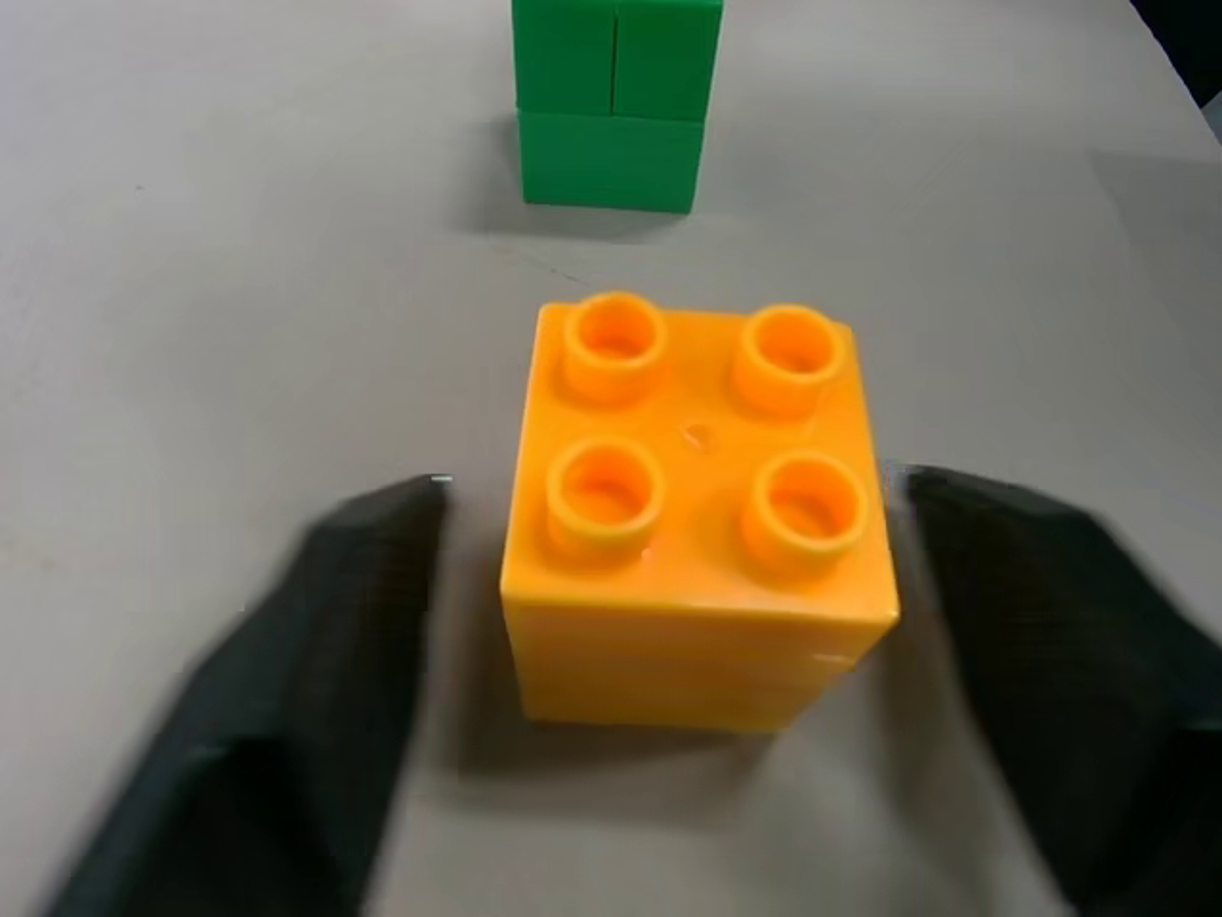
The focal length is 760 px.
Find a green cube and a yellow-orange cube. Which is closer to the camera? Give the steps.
Green cube: at (587, 161), depth ≈ 13.5 cm
Yellow-orange cube: at (697, 574), depth ≈ 6.6 cm
Compare the depths: 6.6 < 13.5
Closer: yellow-orange cube
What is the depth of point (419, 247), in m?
0.135
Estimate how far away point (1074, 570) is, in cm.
7.3
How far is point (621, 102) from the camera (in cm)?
12.5
